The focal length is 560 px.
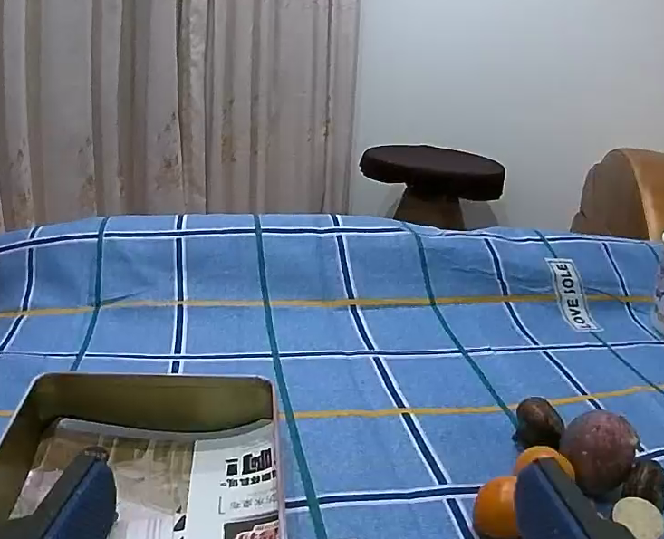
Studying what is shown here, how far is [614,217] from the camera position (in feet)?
5.317

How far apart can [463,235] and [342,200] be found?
2.267 meters

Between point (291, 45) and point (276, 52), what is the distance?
8.5 cm

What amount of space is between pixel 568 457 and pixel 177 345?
305 mm

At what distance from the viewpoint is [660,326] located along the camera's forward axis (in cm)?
51.6

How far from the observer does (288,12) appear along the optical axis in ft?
6.764

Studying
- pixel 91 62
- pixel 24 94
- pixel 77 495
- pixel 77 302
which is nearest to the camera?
pixel 77 495

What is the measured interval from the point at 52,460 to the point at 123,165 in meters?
1.282

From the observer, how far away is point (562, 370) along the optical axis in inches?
17.06

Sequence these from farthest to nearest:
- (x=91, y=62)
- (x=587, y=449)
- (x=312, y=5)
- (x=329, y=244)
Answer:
(x=312, y=5) > (x=91, y=62) > (x=329, y=244) > (x=587, y=449)

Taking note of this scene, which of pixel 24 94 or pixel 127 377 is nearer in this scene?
pixel 127 377

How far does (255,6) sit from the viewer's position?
182.1 centimetres

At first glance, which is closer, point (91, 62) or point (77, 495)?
point (77, 495)

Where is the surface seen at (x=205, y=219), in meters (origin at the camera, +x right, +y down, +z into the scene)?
(-0.127, -0.051, 0.550)

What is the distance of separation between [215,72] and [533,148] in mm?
1606

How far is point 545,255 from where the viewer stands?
56.0 cm

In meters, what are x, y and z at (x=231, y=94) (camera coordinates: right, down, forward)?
(-0.337, -0.599, 1.817)

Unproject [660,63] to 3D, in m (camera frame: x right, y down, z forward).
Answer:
(1.535, -0.984, 2.154)

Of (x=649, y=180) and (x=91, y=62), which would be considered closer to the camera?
(x=91, y=62)

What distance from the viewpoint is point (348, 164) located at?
2.791 metres

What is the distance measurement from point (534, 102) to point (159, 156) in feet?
5.990

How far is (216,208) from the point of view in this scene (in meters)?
1.869

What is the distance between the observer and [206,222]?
1.791 ft
